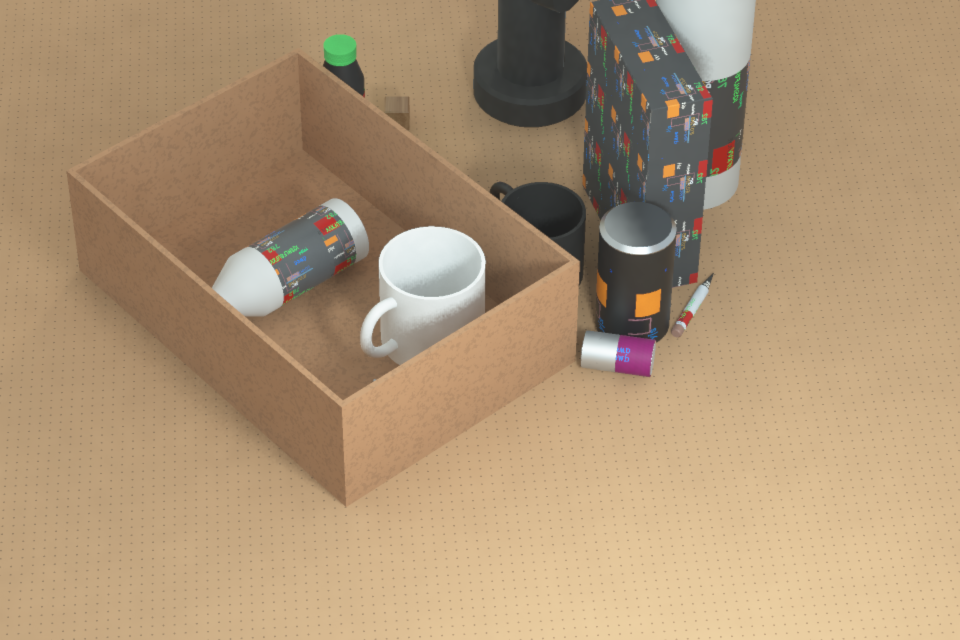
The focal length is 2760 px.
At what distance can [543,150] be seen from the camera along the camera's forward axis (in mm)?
2619

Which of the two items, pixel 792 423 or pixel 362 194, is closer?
pixel 792 423

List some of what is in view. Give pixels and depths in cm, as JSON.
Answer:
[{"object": "can", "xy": [635, 271], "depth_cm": 235.9}, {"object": "battery", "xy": [618, 353], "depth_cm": 238.6}]

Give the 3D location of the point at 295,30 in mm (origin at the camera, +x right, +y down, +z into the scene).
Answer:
(-184, -288, 2747)

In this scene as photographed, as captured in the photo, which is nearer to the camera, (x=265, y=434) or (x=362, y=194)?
(x=265, y=434)

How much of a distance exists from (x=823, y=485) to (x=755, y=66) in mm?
554

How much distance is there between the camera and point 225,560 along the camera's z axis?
7.393 feet

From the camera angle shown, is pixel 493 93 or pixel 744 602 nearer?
pixel 744 602

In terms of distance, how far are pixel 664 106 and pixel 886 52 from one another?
0.475m

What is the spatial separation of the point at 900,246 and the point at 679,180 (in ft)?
0.839

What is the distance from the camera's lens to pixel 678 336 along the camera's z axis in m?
2.437

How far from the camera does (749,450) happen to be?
2.344m

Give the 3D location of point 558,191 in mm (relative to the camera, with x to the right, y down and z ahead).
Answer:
(70, -115, 2473)

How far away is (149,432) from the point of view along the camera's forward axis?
2355 mm

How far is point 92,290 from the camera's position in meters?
2.479

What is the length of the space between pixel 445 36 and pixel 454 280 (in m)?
0.389

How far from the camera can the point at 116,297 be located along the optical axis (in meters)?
2.462

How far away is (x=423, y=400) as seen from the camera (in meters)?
2.287
